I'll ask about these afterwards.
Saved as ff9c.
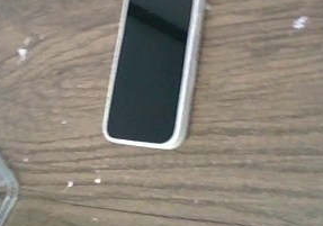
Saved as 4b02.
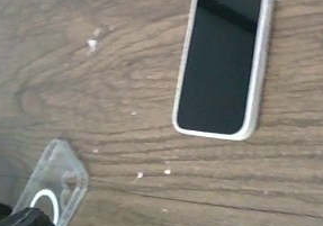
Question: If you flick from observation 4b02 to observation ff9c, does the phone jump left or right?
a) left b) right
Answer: a

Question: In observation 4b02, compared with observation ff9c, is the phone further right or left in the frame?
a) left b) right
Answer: b

